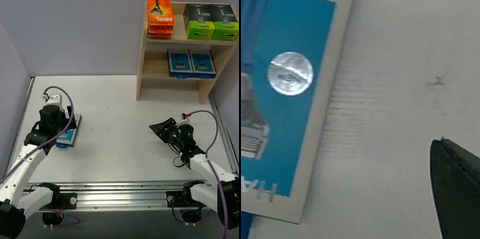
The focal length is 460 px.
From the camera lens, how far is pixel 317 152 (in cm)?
29.7

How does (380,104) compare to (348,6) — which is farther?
(380,104)

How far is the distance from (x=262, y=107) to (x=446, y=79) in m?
0.141

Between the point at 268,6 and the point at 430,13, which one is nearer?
the point at 268,6

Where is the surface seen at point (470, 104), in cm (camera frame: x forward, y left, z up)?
(34.9, -8.2, 1.1)

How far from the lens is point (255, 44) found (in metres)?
0.293

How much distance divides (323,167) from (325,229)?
0.141 ft

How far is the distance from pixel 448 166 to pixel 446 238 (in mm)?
21

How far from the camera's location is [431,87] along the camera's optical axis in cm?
34.5

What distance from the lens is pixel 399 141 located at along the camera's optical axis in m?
0.339

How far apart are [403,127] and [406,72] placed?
0.133ft

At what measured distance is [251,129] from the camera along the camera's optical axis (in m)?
0.289

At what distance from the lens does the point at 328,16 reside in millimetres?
302

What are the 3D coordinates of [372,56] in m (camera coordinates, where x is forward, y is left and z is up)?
(0.340, -0.009, 0.047)

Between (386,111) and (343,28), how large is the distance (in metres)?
0.072

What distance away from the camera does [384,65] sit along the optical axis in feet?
1.118

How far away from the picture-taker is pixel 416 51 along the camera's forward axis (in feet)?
1.133

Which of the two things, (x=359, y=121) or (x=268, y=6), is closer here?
(x=268, y=6)

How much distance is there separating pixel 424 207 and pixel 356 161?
6.0 cm

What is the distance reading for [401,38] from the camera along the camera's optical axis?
0.344 metres

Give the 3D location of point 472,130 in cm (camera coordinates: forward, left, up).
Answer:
(34.8, -8.3, -0.8)
